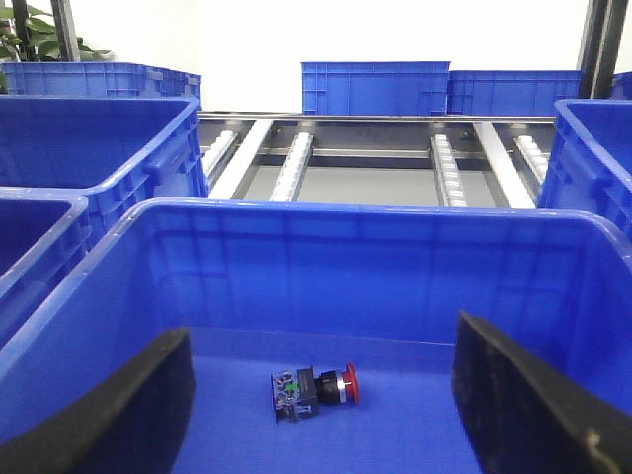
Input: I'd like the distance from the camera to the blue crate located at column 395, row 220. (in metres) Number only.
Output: 0.432
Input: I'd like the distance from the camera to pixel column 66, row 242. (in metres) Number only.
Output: 0.430
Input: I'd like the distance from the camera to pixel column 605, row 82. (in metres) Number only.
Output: 1.526
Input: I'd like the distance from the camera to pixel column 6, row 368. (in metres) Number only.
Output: 0.292
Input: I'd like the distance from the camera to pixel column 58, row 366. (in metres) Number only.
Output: 0.336
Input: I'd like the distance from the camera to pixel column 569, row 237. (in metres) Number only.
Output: 0.420
